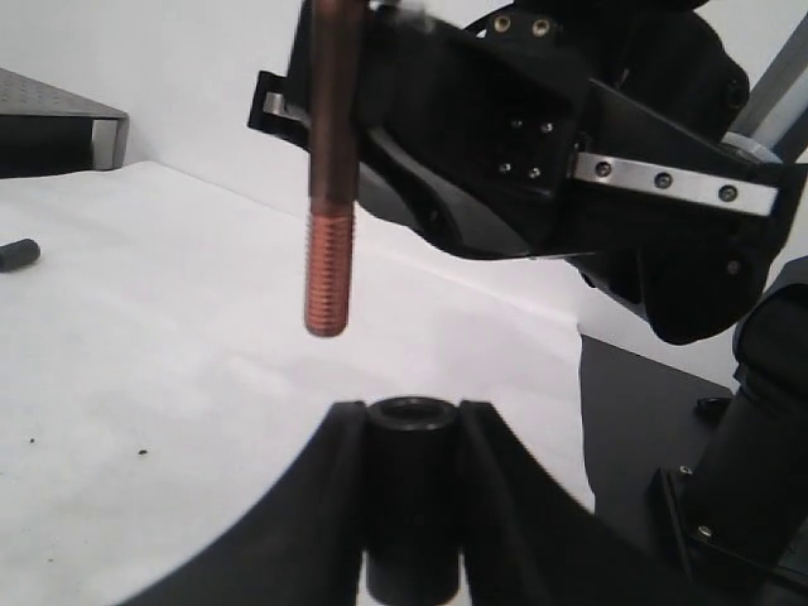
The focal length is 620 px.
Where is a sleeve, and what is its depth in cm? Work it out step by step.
Position in the image: (409, 505)
Edge pixels: (365, 501), (458, 501)
Span in the image = 458 - 365 = 93 px
Physical span: about 1.5 cm
Depth = focal length * physical span / span in the image = 620 * 1.5 / 93 = 10.0 cm
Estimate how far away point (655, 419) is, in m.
0.552
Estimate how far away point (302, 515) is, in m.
0.078
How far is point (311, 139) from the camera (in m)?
0.113
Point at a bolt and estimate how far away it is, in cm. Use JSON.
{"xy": [330, 191], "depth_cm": 11.4}
